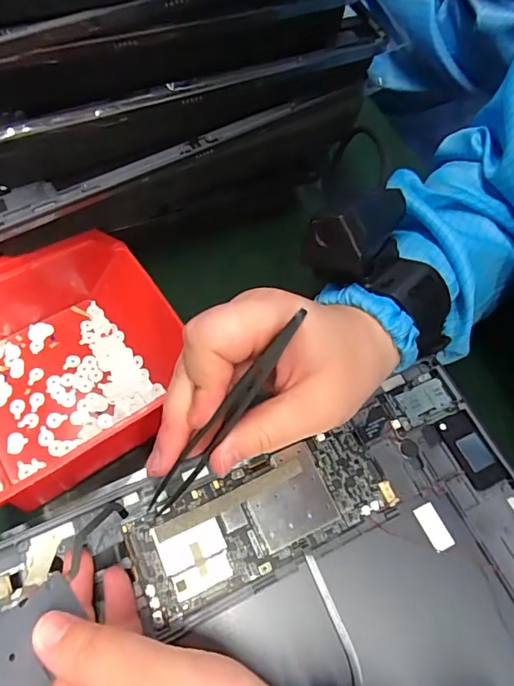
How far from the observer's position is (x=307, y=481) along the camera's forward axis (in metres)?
0.23

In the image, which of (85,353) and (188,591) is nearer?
(188,591)

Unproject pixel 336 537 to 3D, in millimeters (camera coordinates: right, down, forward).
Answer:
(34, 89, 225)

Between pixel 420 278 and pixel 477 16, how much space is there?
29.2 cm

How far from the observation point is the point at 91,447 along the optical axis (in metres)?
0.22

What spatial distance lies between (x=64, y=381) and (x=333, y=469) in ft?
0.56

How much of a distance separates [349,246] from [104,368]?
16.9 centimetres

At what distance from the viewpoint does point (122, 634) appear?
0.15 m

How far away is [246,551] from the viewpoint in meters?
0.21

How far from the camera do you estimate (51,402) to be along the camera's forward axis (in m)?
0.28

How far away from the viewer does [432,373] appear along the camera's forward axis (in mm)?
267

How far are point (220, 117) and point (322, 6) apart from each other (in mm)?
77

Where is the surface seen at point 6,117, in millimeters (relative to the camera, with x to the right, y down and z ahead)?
(-132, -118, 224)

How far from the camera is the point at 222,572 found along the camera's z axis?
0.21 metres

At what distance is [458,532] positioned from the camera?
237mm

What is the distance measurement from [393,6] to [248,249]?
261 mm

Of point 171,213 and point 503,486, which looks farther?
point 171,213

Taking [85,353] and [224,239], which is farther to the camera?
[224,239]

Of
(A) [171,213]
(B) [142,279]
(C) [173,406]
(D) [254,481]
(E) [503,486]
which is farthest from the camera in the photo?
(A) [171,213]

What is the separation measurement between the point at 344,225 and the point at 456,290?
8.2cm

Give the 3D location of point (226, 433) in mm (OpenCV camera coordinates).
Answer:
(-15, 36, 191)

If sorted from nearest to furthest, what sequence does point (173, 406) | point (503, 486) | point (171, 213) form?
point (173, 406)
point (503, 486)
point (171, 213)

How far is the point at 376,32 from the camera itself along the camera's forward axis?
0.28 metres
